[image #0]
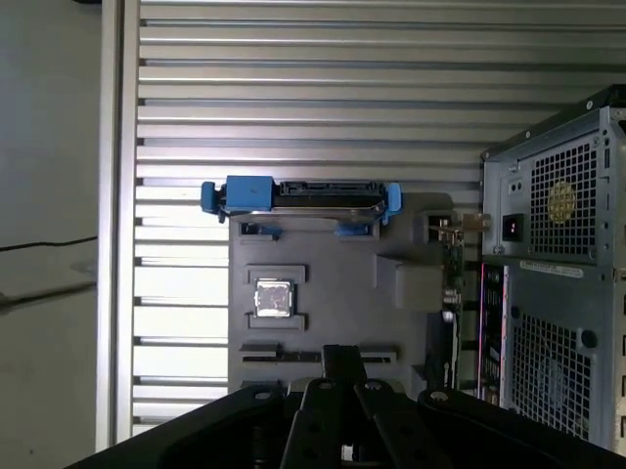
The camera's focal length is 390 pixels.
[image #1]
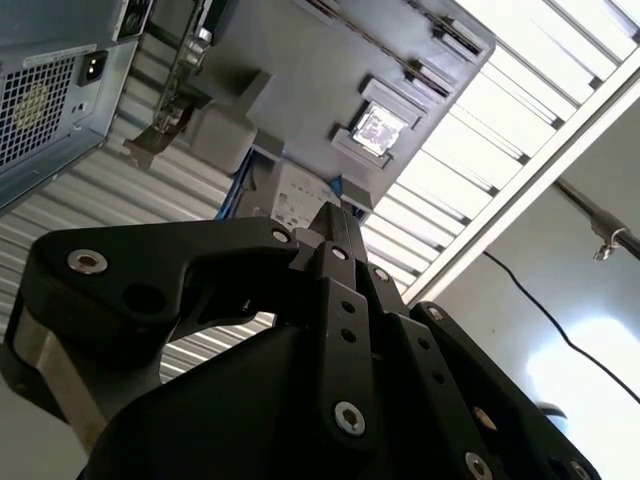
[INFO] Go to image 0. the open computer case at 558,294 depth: 10.0 inches
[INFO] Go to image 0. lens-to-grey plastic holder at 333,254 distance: 14.6 inches
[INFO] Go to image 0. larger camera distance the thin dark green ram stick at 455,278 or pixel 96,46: Pixel 96,46
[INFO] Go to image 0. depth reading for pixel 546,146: 11.5 inches
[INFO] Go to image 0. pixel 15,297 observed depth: 46.8 inches
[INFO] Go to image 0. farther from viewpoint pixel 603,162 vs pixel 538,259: Pixel 538,259
